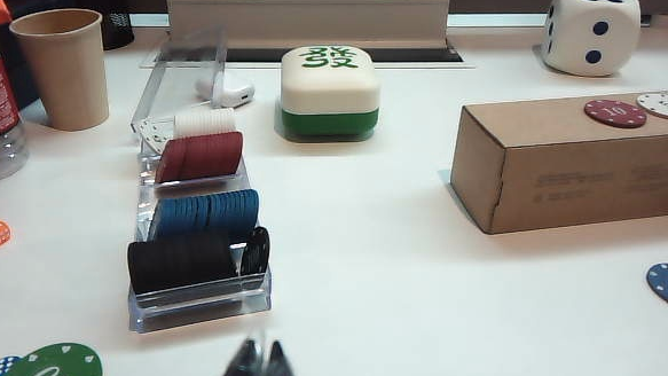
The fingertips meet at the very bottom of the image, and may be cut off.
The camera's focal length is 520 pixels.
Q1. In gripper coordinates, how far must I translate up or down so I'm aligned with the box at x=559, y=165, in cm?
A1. down: 9 centimetres

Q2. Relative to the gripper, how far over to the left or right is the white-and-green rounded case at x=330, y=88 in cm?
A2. right: 2 centimetres

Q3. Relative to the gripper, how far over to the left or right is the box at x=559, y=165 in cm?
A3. right: 17 centimetres

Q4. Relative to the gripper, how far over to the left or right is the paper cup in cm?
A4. left: 20 centimetres

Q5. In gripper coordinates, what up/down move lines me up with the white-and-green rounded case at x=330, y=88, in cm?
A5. down: 8 centimetres

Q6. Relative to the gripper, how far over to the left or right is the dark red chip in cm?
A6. right: 21 centimetres

